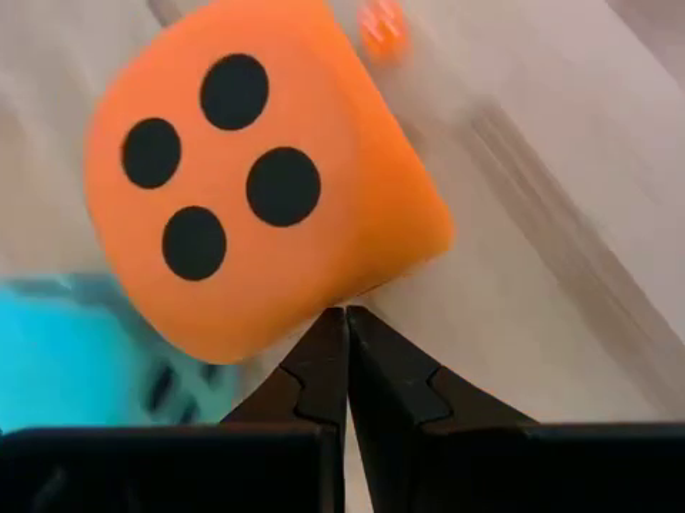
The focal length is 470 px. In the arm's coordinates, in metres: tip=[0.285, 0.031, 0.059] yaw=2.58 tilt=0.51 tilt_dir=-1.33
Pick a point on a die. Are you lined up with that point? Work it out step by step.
Die: at (269, 207)
Spot straight below the gripper: (405, 300)
Error right in the picture ≈ -0.015 m
Error up in the picture ≈ 0.029 m
Picture right, in the arm's axes = (cos(yaw), sin(yaw)) = (cos(2.58), sin(2.58)) = (-0.846, 0.533)
Picture up, in the arm's axes = (-sin(yaw), cos(yaw)) = (-0.533, -0.846)
Move = error right × picture right + error up × picture up = -0.015 × (-0.846, 0.533) + 0.029 × (-0.533, -0.846) = (-0.003, -0.033) m
New position = tip + move = (0.285, 0.031) + (-0.003, -0.033) = (0.282, -0.002) m
Length of the move = √((-0.003)² + (-0.033)²) = 0.033 m
Lined up (within 0.02 m)? 0.033 ≥ 0.02, so no
